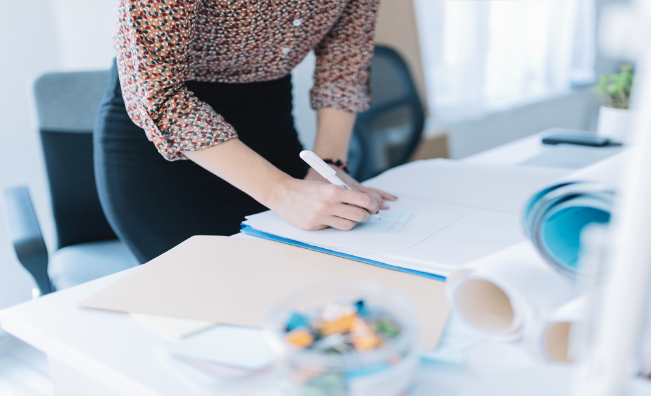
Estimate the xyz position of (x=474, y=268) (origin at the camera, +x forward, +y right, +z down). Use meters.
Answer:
(0.43, 0.13, 0.06)

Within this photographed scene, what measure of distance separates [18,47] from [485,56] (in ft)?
7.34

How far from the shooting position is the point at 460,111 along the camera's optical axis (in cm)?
277

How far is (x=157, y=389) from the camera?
399 mm

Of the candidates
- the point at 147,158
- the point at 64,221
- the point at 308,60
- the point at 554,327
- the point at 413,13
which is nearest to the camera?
the point at 554,327

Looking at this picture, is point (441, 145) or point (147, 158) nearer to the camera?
point (147, 158)

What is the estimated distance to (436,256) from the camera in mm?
577

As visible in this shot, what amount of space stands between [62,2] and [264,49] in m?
1.16

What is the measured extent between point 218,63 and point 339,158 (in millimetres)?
320

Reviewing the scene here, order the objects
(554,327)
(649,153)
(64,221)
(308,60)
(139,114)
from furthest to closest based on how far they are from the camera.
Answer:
1. (308,60)
2. (64,221)
3. (139,114)
4. (554,327)
5. (649,153)

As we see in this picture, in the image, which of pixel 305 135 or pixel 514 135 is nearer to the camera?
pixel 305 135

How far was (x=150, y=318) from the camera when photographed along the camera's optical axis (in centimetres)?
49

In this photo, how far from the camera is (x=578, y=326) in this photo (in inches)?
12.7

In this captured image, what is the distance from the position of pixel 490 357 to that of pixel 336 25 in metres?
0.82

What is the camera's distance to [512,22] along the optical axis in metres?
2.98

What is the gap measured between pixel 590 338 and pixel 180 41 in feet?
2.11

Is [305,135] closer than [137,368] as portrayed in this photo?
No

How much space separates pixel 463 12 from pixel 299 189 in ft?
7.31

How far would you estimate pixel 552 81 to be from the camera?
3520mm

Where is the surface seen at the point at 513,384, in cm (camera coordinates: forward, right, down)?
(40, 15, 15)

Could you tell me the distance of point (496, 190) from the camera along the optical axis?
0.84 metres

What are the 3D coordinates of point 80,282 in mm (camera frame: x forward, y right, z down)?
(1045, -511, 176)

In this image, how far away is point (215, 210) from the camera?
1014mm
